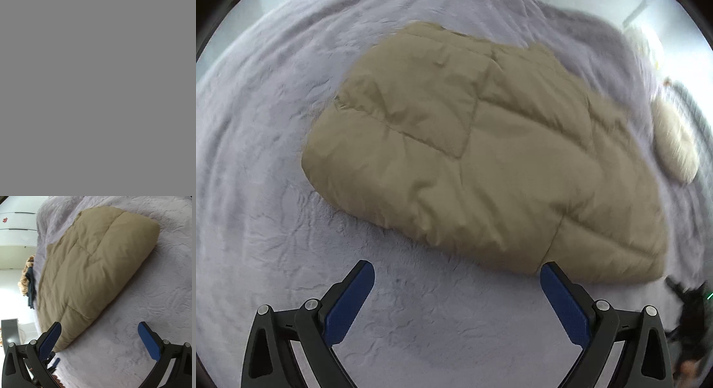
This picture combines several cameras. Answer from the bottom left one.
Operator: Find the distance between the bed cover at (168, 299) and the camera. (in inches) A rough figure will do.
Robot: 4 in
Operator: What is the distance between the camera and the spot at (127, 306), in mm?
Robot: 136 mm
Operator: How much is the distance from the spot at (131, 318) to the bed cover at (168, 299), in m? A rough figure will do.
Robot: 0.06 m
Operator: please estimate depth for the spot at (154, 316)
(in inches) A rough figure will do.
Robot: 4 in
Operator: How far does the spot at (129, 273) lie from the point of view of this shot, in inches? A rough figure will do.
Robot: 4 in
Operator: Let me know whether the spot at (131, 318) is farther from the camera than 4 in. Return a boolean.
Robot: true
